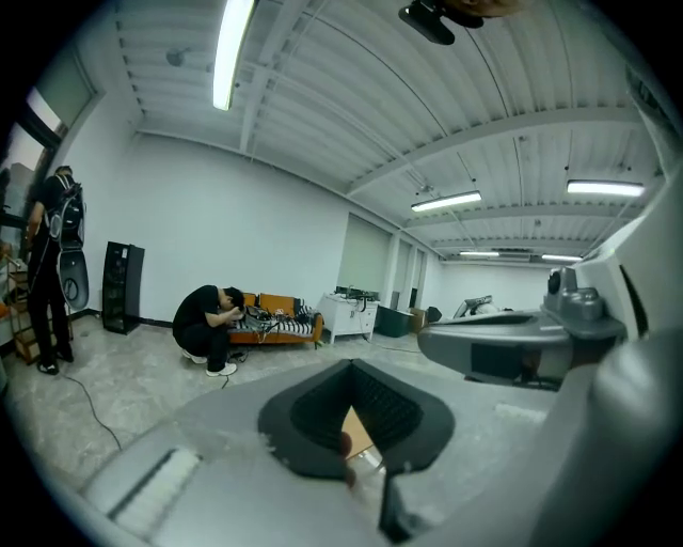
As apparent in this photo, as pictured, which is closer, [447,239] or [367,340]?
[367,340]

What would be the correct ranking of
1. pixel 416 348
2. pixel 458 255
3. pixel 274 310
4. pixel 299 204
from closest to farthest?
pixel 274 310 < pixel 299 204 < pixel 416 348 < pixel 458 255

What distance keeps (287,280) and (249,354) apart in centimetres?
122.7

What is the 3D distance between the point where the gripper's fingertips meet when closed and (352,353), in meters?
2.447

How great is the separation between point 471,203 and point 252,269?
383.7 centimetres

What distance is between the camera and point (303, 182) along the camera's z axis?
243.9cm

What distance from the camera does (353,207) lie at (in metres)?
3.121

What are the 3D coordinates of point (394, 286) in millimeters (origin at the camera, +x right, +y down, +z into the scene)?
(1318, 210, 4343)

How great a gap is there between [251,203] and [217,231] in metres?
0.624

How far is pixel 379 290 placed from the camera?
399.1cm

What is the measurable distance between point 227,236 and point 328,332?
2.343 m

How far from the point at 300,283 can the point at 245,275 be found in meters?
0.865

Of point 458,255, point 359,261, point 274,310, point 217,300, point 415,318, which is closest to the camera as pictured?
point 217,300

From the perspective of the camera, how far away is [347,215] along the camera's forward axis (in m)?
3.045

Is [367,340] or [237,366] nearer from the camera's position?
[237,366]

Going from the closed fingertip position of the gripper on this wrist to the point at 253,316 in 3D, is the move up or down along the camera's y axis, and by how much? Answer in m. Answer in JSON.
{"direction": "down", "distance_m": 0.409}

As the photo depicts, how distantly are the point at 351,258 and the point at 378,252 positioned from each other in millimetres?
846

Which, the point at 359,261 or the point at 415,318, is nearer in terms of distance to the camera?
the point at 359,261

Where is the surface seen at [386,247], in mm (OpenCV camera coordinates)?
(1032, -820, 4014)

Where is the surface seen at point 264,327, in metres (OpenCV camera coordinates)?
(-0.949, 0.555, 1.696)

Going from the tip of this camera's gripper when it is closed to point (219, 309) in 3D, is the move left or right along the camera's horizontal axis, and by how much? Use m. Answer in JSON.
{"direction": "left", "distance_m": 1.240}

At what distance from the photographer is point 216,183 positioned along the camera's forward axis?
5.462 ft

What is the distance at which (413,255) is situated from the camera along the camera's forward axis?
4.532 meters

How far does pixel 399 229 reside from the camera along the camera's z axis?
399.0 centimetres

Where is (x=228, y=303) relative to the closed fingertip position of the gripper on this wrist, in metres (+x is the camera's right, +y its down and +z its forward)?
(-1.133, 0.182, 1.222)

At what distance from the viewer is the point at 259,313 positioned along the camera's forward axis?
1879mm

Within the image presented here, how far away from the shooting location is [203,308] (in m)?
1.109
